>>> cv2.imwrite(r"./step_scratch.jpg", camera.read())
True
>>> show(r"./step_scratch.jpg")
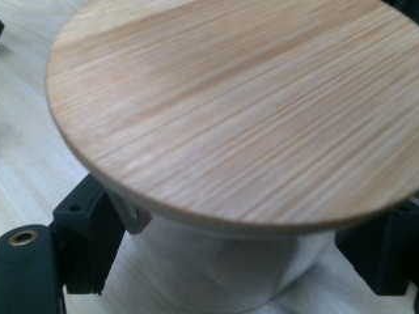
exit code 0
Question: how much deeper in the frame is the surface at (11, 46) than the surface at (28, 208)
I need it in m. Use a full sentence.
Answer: From the camera, the surface at (11, 46) is more distant than the surface at (28, 208) by 0.074 m.

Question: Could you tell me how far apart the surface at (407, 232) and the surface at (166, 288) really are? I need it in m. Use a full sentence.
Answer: In the real scene, the surface at (407, 232) and the surface at (166, 288) are separated by 0.070 m, point to point.

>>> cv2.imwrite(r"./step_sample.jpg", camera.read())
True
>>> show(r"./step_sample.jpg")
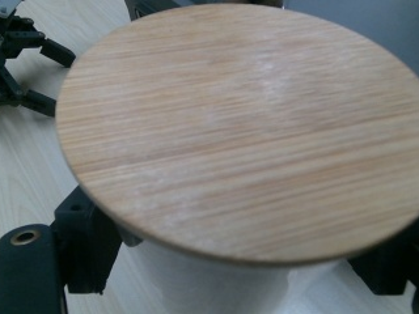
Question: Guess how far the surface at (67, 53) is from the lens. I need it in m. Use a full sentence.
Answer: The surface at (67, 53) lies at roughly 0.376 m from the camera.

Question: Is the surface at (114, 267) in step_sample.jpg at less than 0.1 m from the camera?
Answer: No.

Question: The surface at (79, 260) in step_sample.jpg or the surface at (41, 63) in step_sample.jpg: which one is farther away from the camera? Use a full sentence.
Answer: From the camera's viewpoint, the farther of the surface at (79, 260) in step_sample.jpg and the surface at (41, 63) in step_sample.jpg is the surface at (41, 63) in step_sample.jpg.

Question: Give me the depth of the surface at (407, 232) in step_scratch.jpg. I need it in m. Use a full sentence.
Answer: The surface at (407, 232) in step_scratch.jpg lies at roughly 0.068 m from the camera.

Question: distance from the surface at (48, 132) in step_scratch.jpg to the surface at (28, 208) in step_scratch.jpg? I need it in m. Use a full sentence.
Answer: The real-world distance between the surface at (48, 132) in step_scratch.jpg and the surface at (28, 208) in step_scratch.jpg is approximately 0.045 m.

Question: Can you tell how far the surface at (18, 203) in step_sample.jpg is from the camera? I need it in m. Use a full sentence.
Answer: From the lens, the surface at (18, 203) in step_sample.jpg is about 0.271 m away.

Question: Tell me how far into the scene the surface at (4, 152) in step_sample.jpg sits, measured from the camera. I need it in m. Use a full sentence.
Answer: The surface at (4, 152) in step_sample.jpg has a depth from the camera of 0.308 m.

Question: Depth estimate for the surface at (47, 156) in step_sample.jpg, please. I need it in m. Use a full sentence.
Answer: The camera depth at the surface at (47, 156) in step_sample.jpg is 0.304 m.

